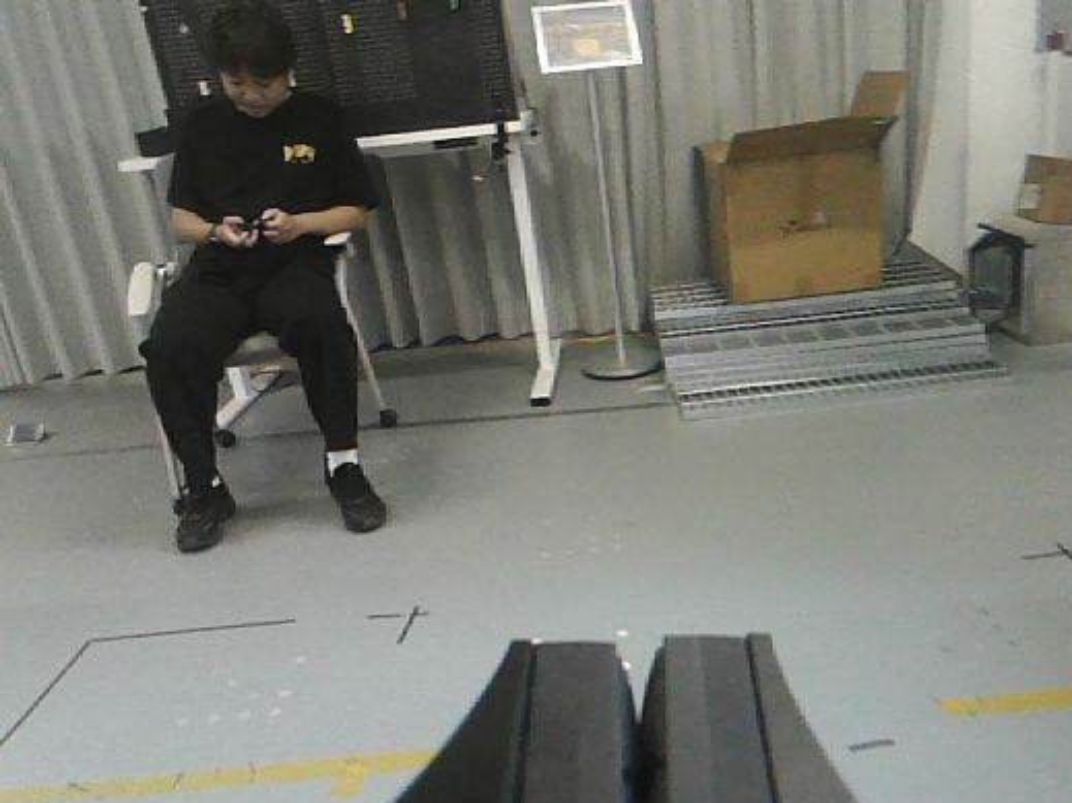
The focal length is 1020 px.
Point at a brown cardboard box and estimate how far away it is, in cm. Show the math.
Position in the image: (1054, 180)
Opposite edges: (1047, 221), (1057, 158)
Size in pixels = sqrt((1057 - 1047)^2 + (221 - 158)^2) = 64 px
Actual size ≈ 19.1 cm
Distance = focal length * actual size / size in pixels = 1020 * 19.1 / 64 = 304.4 cm
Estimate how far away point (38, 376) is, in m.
3.92
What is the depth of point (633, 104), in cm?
362.4
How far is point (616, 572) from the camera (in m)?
2.13
